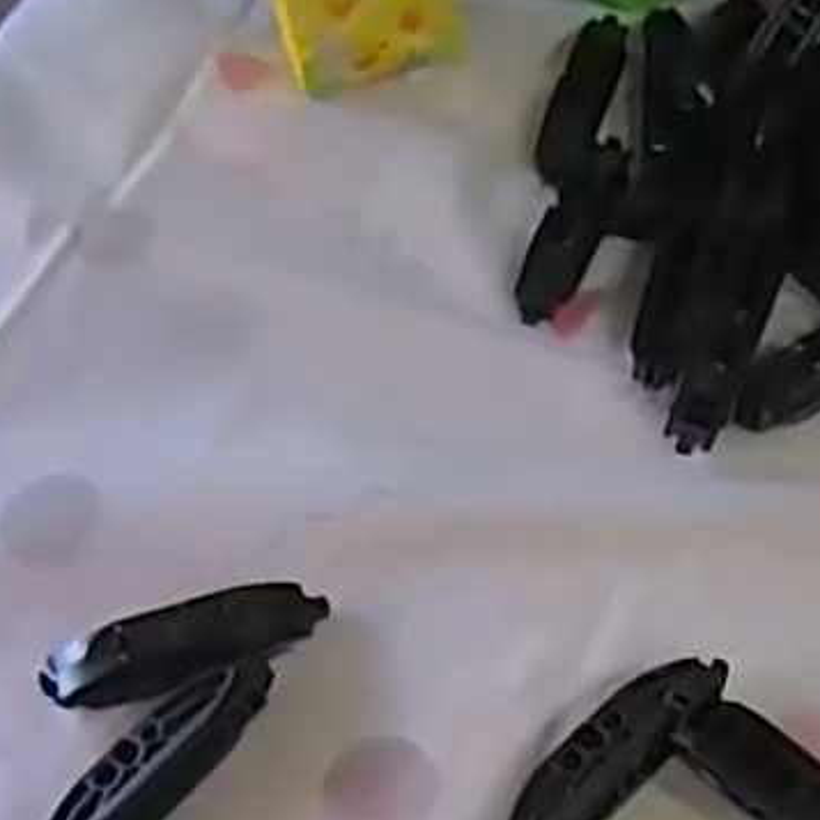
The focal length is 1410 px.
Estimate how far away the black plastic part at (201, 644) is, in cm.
41.1
